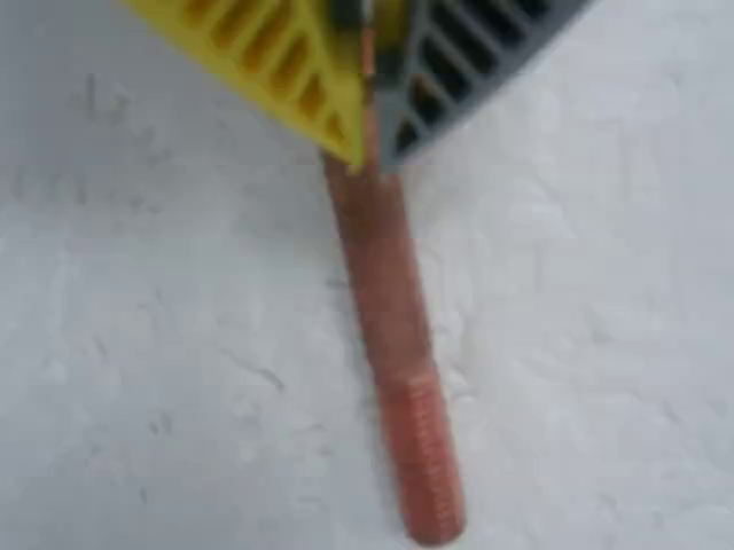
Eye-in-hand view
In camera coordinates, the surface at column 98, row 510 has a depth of 15.0 centimeters.
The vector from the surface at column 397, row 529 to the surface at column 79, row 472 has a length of 9.2 centimeters.
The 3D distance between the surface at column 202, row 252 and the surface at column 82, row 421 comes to 6.1 centimeters.
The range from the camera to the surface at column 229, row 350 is 14.3 centimeters.
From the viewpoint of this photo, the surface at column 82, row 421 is 14.8 centimeters away.
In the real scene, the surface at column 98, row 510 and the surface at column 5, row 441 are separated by 3.3 centimeters, point to point.
